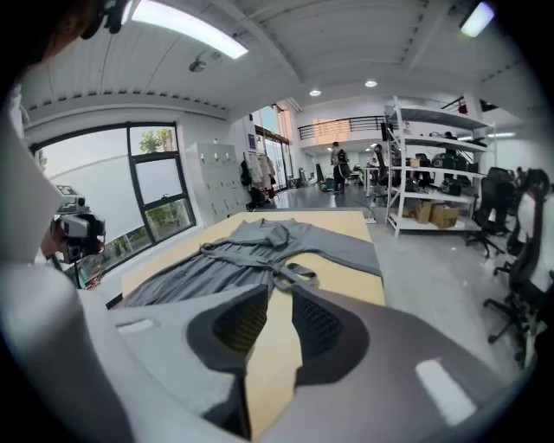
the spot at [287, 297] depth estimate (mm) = 280
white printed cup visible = no
